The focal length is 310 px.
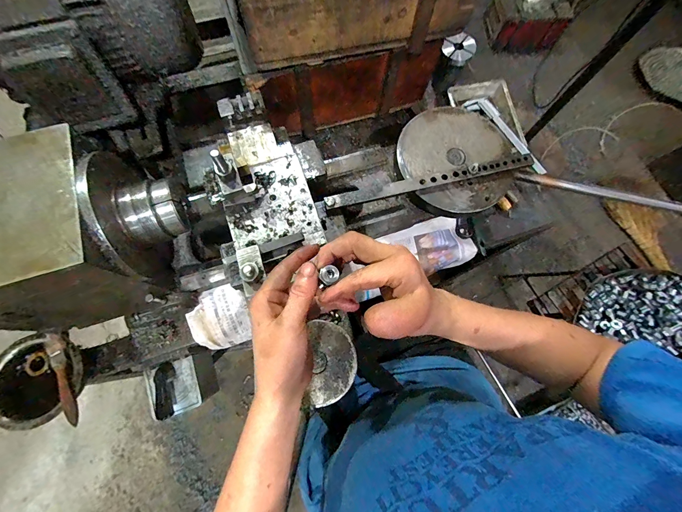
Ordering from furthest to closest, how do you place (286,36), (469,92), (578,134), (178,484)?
(578,134) > (178,484) > (469,92) > (286,36)

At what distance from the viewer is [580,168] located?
163.3 cm

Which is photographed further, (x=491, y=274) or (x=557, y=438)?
(x=491, y=274)

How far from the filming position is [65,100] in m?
0.44

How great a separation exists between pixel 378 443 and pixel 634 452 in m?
0.21

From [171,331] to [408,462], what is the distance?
459mm

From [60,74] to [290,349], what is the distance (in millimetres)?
493

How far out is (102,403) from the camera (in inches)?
45.46

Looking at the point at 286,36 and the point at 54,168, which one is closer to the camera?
the point at 54,168

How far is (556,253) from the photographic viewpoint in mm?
1363

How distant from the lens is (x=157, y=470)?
111.6 centimetres

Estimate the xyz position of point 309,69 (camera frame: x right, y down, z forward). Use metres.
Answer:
(-0.051, -0.303, 0.497)

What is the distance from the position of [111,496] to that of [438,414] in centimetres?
136.8

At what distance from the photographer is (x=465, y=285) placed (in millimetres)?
1337

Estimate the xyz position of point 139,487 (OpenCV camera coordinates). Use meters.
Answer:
(-0.724, 0.832, 1.100)

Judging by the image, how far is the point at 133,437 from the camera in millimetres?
1140

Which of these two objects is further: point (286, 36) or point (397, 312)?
point (286, 36)

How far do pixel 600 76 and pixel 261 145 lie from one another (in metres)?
1.90

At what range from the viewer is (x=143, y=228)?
34.1cm

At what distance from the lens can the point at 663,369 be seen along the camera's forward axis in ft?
0.83

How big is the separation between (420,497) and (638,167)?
6.675ft

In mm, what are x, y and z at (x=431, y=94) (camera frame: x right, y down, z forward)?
(205, -365, 690)

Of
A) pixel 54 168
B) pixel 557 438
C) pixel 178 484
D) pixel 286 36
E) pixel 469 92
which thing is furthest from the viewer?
pixel 178 484
